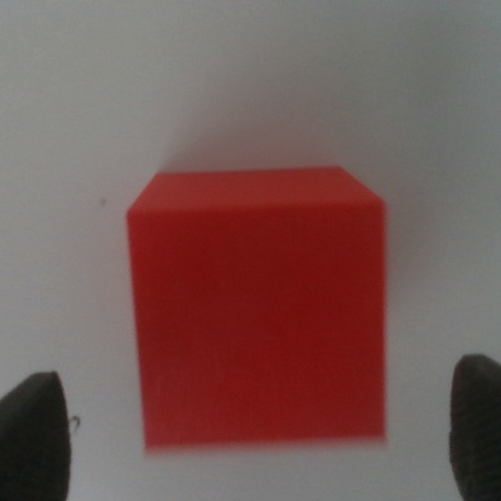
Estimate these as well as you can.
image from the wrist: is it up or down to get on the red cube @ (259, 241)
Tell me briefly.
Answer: Shift up, then it points at the red cube.
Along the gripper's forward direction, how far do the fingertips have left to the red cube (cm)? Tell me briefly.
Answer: Roughly 1.3 cm ahead of the tips.
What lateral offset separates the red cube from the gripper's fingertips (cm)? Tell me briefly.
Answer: Roughly 0.1 cm to the left for the red cube.
